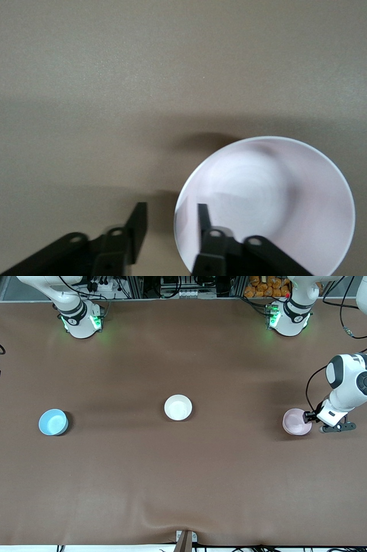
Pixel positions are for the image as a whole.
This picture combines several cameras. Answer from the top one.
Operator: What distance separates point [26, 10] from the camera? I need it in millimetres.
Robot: The distance between the lens and point [26, 10] is 170 millimetres.
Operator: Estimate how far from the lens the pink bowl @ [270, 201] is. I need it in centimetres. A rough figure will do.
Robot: The pink bowl @ [270, 201] sits 19 centimetres from the camera.
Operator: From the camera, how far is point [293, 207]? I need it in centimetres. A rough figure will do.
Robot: Point [293, 207] has a depth from the camera of 19 centimetres.
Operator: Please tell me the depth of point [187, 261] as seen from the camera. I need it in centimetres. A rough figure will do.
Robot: Looking through the camera, point [187, 261] is about 15 centimetres away.
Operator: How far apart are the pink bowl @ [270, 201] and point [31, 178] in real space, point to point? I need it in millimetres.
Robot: The actual distance between the pink bowl @ [270, 201] and point [31, 178] is close to 203 millimetres.
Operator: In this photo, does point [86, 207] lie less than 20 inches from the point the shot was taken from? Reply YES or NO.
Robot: YES
